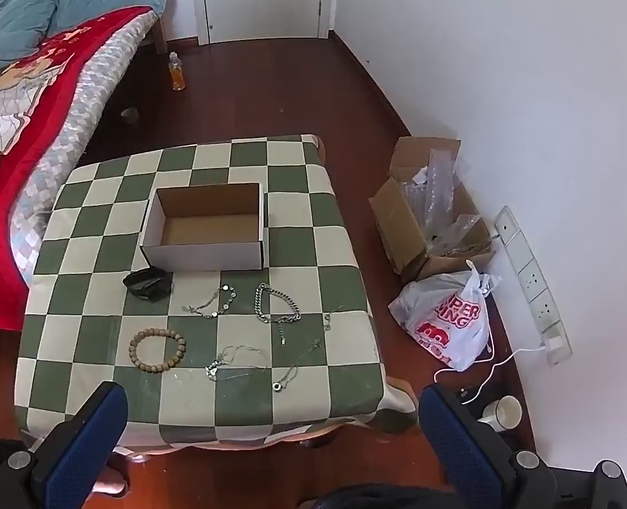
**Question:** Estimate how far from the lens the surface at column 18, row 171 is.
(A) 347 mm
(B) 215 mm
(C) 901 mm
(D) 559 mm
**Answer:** (D)

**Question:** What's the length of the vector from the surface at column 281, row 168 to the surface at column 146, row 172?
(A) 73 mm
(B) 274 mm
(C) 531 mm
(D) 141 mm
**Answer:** (B)

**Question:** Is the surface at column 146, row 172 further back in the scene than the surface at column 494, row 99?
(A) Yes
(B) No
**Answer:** (B)

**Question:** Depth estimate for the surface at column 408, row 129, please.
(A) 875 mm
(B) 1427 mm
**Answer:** (B)

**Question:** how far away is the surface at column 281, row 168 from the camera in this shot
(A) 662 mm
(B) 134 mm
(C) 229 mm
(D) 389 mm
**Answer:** (A)

